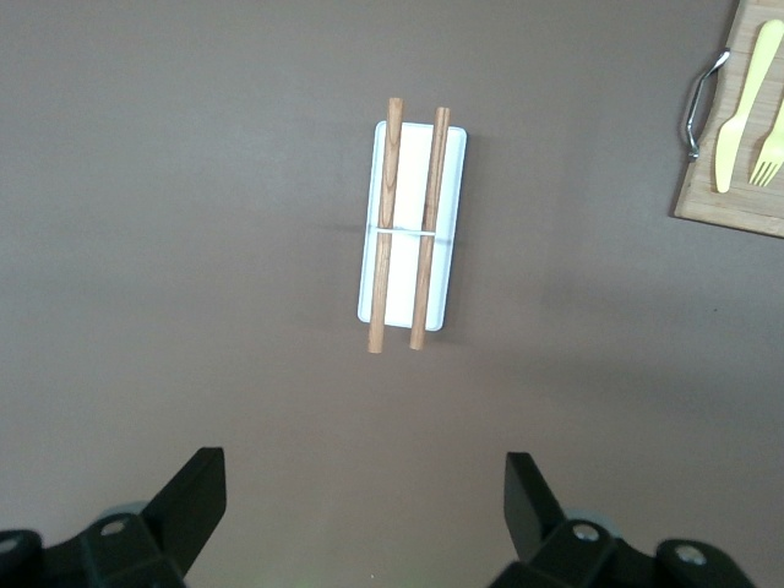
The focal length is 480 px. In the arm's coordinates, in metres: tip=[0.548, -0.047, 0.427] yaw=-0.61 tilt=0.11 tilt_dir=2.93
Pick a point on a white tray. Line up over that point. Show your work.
White tray: at (418, 135)
Going straight down, the gripper lands at: (419, 317)
Offset right in the picture ~ -0.003 m
Offset up in the picture ~ 0.197 m
Picture right, in the arm's axes = (cos(yaw), sin(yaw)) = (cos(-0.61), sin(-0.61)) = (0.820, -0.573)
Picture up, in the arm's axes = (-sin(yaw), cos(yaw)) = (0.573, 0.820)
Move = offset right * picture right + offset up * picture up = -0.003 * (0.820, -0.573) + 0.197 * (0.573, 0.820) = (0.110, 0.163) m
Target = tip + move = (0.548, -0.047) + (0.110, 0.163) = (0.658, 0.116) m
Length of the move = sqrt(0.110**2 + 0.163**2) = 0.197 m
Already lined up (within 0.02 m)? 0.197 >= 0.02, so no
